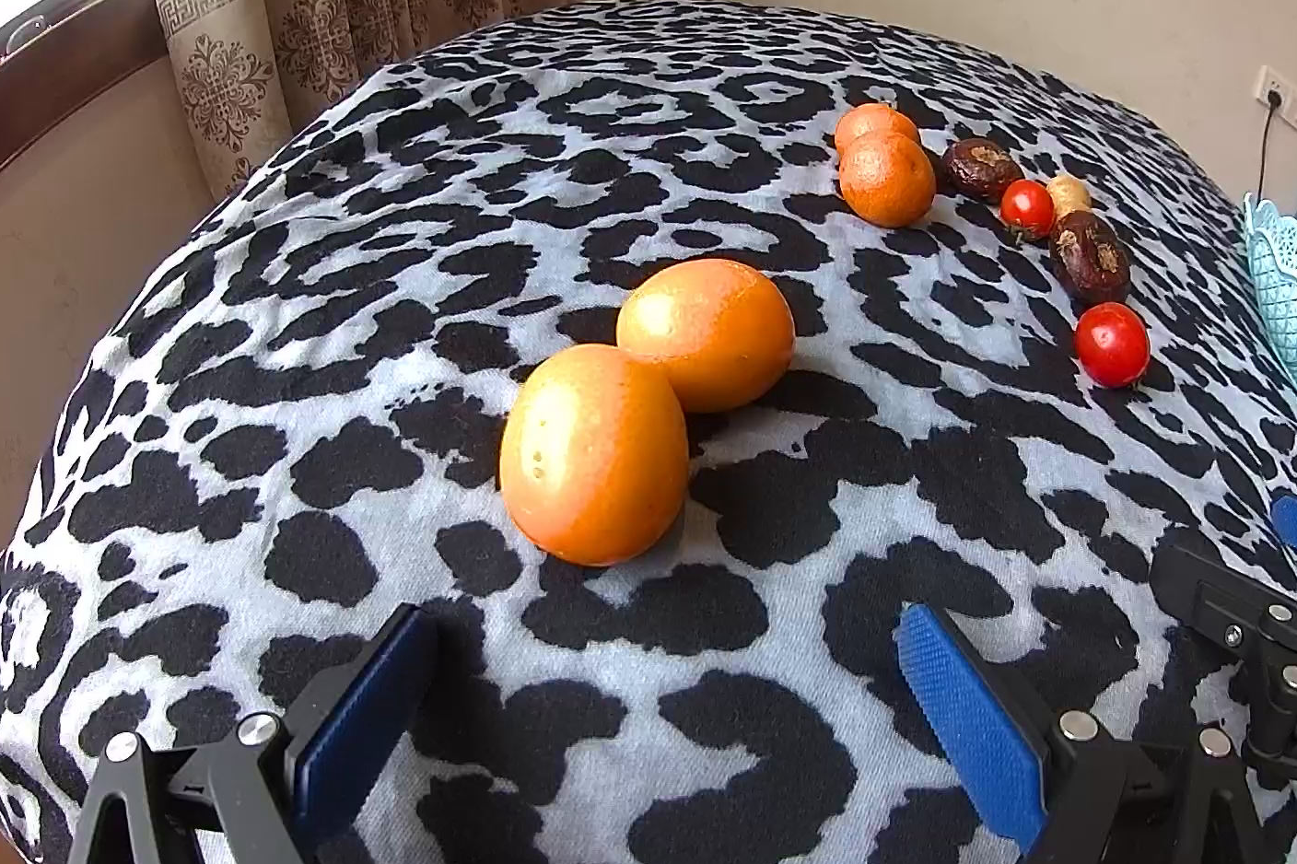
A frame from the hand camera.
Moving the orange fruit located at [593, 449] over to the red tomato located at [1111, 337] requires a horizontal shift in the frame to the right.
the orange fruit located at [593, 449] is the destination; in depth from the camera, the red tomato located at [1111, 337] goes closer
